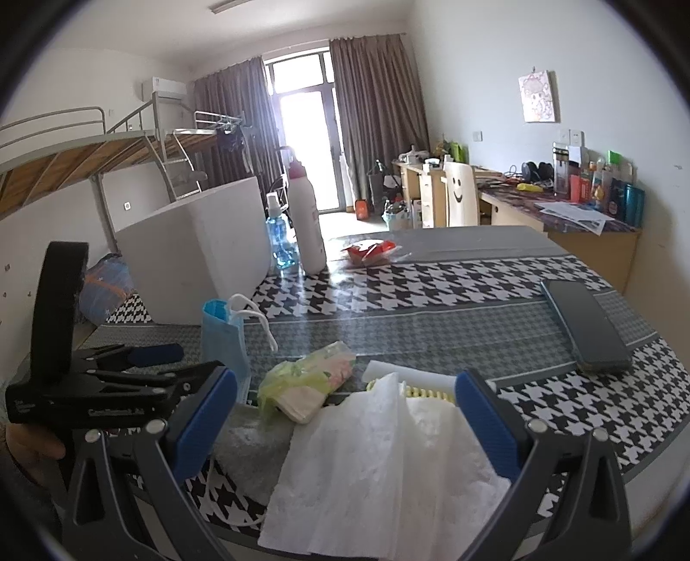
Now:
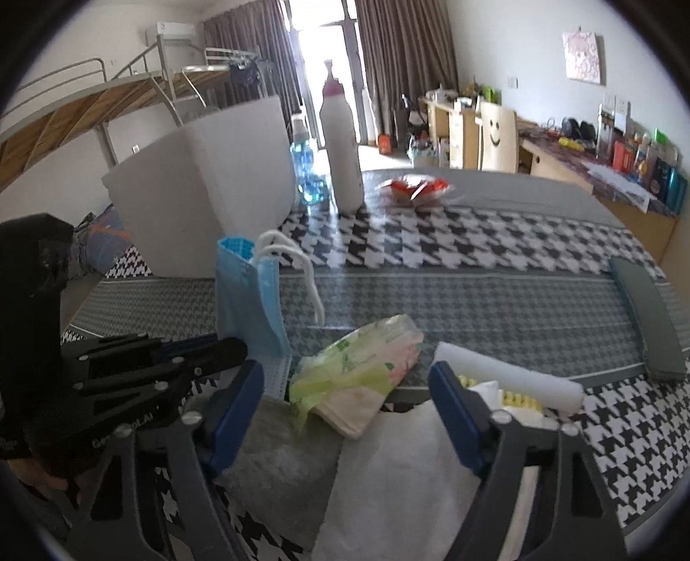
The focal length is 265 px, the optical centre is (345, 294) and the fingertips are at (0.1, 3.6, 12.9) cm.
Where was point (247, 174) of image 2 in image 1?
[232, 244]
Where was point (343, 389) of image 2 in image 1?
[293, 386]
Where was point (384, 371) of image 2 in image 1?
[323, 377]
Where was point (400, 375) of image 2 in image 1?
[338, 382]
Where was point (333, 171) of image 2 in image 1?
[299, 242]
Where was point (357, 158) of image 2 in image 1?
[319, 229]
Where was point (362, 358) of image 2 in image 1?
[307, 368]
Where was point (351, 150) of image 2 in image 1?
[313, 223]
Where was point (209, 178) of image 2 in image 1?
[205, 246]
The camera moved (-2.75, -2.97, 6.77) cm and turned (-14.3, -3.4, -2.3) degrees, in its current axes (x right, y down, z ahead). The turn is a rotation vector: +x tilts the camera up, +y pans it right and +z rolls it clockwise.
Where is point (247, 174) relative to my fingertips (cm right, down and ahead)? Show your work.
Same point in image 1: (232, 244)
Lens distortion: too large to triangulate
Depth by eye ≈ 22.3 cm
Right of the camera ≈ -9.4 cm
Down from the camera ≈ -11.4 cm
Offset = (right, down, depth) - fingertips = (-9.4, -11.4, 22.3) - (0.1, 3.6, 12.9) = (-9.5, -15.0, 9.4) cm
Between the fingers? no
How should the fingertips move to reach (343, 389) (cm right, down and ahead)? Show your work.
Same point in image 1: (293, 386)
Lens distortion: small
With the camera's turn undone = (293, 386) rotated by (14.3, 3.4, 2.3) degrees = (309, 314)
Parallax in y = 314 - 389 = -75 px
Pixels from centre = 314 - 294 = 20 px
Depth = (focal length * move down - pixels from centre * move ahead) / parallax = (265 * (-2.97) - 20 * 6.77) / (-75) = (-787.05 - 135.4) / (-75) = -922.45 / (-75) = 12.3 cm
Right of the camera ≈ -0.1 cm
Down from the camera ≈ 4.6 cm
Offset = (right, down, depth) - fingertips = (-0.1, 4.6, 12.3) - (0.1, 3.6, 12.9) = (-0.2, 1.0, -0.6) cm
Between the fingers? yes
